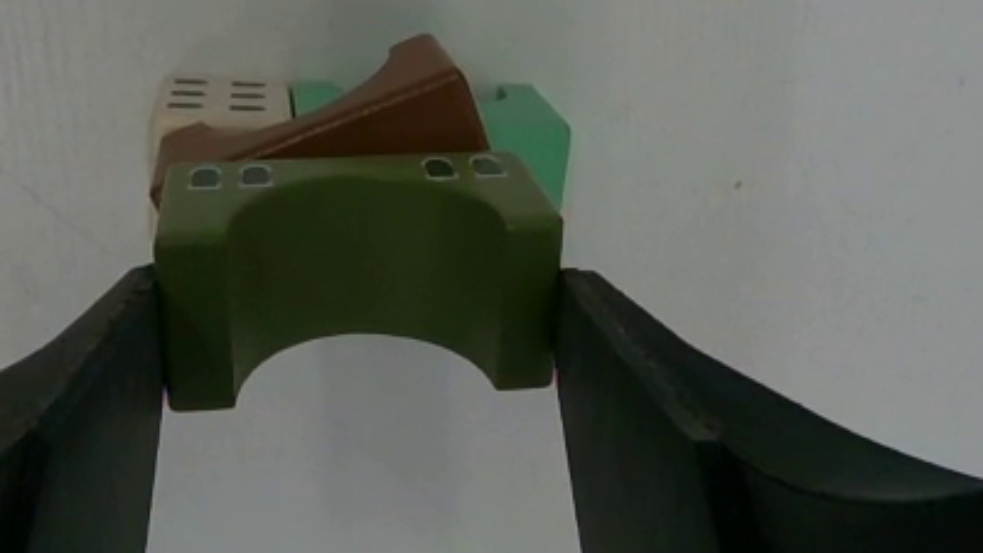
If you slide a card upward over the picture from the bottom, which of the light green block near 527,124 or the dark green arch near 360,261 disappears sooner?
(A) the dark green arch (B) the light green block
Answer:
A
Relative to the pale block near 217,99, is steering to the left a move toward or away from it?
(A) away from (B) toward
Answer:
B
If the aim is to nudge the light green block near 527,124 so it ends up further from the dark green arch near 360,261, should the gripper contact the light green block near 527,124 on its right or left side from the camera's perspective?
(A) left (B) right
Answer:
A
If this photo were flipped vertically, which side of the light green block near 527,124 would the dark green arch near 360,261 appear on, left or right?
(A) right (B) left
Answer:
B
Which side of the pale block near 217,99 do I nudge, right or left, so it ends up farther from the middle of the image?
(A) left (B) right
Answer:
B
